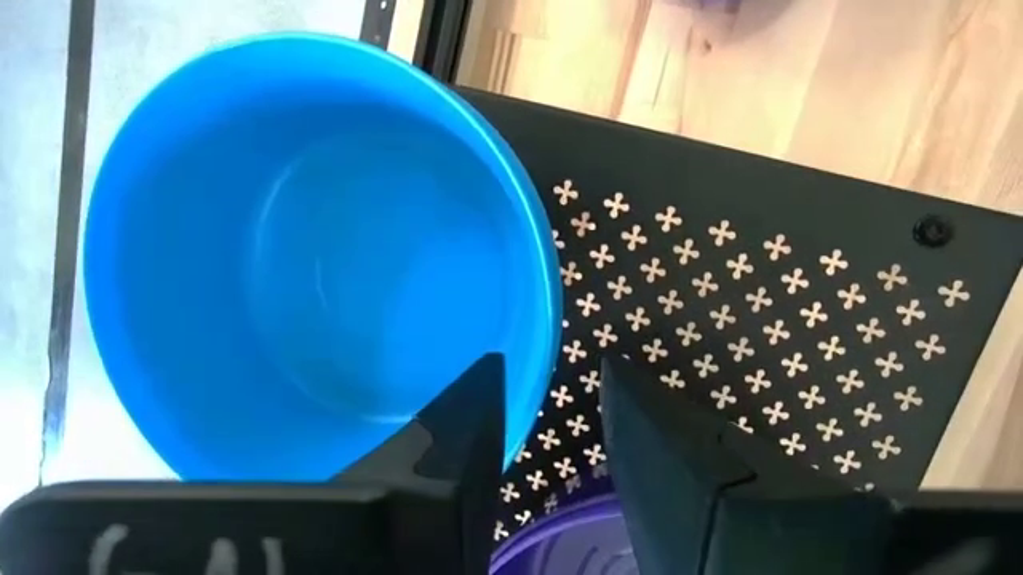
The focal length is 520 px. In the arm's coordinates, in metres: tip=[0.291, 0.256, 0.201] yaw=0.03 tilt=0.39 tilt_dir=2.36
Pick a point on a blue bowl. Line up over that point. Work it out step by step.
Blue bowl: at (304, 254)
Where the gripper would land: (597, 338)
Offset right in the picture ≈ -0.090 m
Offset up in the picture ≈ 0.027 m
Picture right, in the arm's axes = (cos(yaw), sin(yaw)) = (cos(0.03), sin(0.03)) = (1.000, 0.030)
Picture up, in the arm's axes = (-sin(yaw), cos(yaw)) = (-0.030, 1.000)
Move = offset right * picture right + offset up * picture up = -0.090 * (1.000, 0.030) + 0.027 * (-0.030, 1.000) = (-0.091, 0.024) m
New position = tip + move = (0.291, 0.256) + (-0.091, 0.024) = (0.200, 0.280) m
Distance to move = sqrt((-0.091)^2 + 0.024^2) = 0.094 m
Lined up before the move (within 0.02 m)? 0.094 >= 0.02, so no
